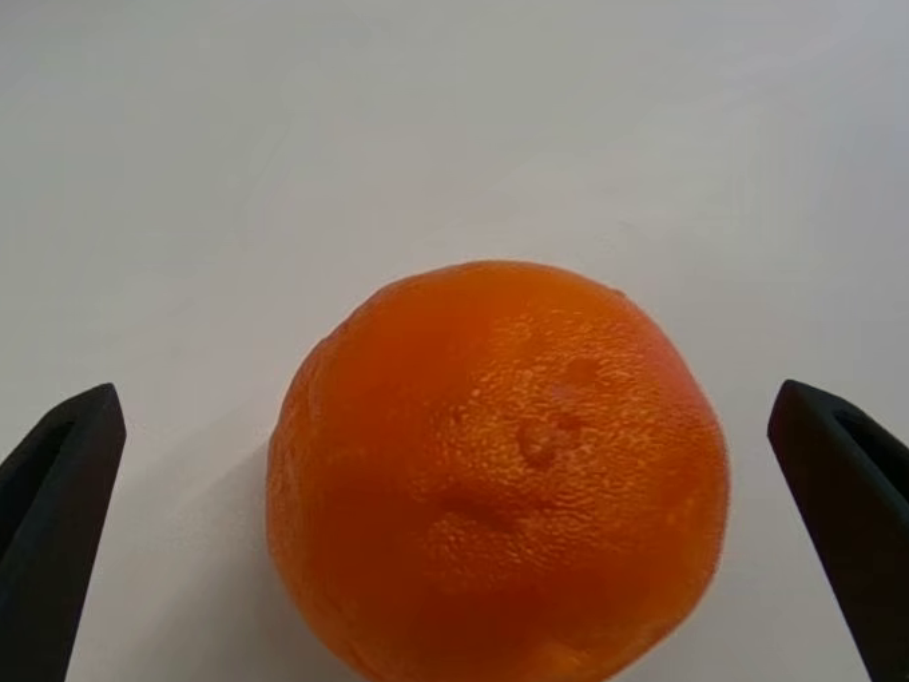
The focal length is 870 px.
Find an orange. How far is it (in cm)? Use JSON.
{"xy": [496, 449], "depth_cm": 11.5}
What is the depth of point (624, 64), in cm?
21.8
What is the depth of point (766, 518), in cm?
19.9
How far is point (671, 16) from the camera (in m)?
0.22
